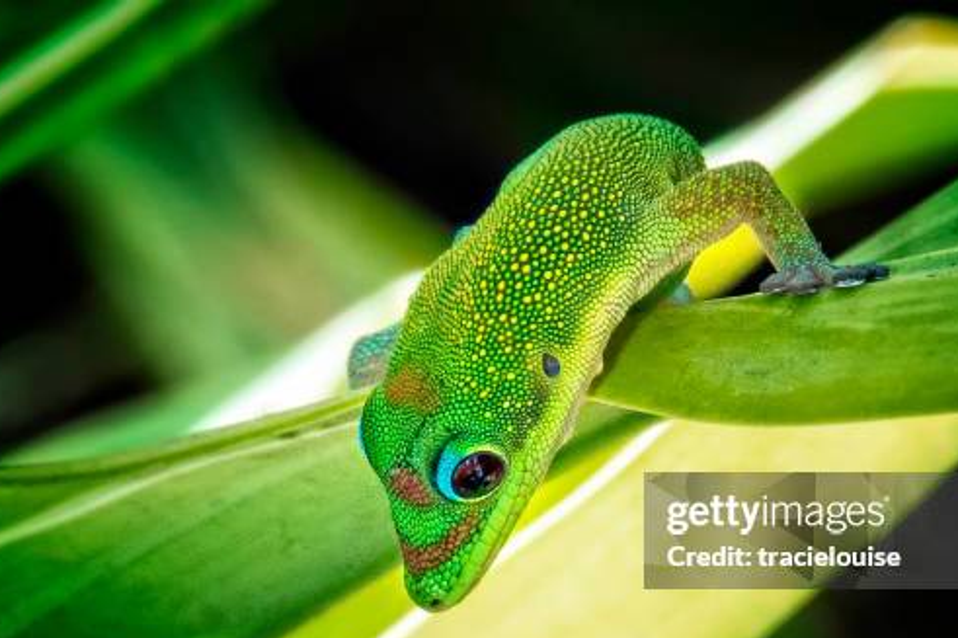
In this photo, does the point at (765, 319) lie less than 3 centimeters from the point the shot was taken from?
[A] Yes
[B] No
[B] No
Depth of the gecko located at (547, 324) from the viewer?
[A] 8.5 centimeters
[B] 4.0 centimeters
[A] 8.5 centimeters
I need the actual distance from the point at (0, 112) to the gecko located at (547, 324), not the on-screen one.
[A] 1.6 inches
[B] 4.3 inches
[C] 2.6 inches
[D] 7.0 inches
[A] 1.6 inches
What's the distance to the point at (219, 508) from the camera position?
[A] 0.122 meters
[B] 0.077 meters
[B] 0.077 meters
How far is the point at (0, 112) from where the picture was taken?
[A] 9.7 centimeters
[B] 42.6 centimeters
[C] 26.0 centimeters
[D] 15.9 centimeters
[A] 9.7 centimeters
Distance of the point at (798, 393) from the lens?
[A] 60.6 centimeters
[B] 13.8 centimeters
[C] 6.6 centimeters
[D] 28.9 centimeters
[C] 6.6 centimeters
